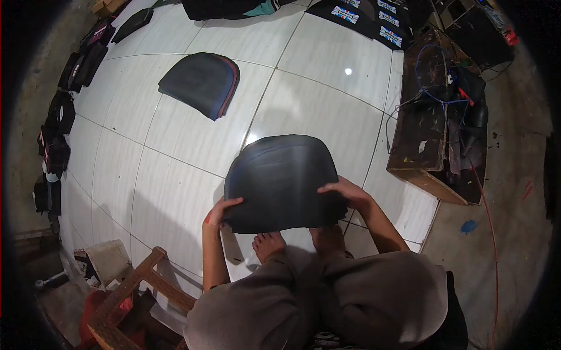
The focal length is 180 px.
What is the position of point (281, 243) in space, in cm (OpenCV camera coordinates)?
(-0.6, 20.0, 53.0)

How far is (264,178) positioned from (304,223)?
0.546 ft

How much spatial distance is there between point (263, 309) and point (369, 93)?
65.8cm

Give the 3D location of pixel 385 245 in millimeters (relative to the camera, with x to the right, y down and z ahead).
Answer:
(256, 170, 378)

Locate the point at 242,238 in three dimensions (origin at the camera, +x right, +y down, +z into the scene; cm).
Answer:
(-13.1, 19.5, 54.5)

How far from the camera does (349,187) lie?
417 mm

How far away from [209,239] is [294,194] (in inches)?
10.13

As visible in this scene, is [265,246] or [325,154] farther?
[265,246]

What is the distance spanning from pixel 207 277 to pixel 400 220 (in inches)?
25.75

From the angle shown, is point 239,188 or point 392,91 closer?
point 239,188

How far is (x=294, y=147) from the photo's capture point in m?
0.484

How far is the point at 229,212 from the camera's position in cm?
47.2

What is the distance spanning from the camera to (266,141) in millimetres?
510

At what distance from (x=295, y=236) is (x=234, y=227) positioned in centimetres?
20.3

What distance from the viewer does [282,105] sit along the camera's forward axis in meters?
0.528

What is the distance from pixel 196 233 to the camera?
547 millimetres

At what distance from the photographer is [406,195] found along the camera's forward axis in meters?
0.542

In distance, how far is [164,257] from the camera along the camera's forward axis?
0.559 metres

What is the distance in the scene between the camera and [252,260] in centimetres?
55.3

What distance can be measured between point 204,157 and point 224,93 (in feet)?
0.721
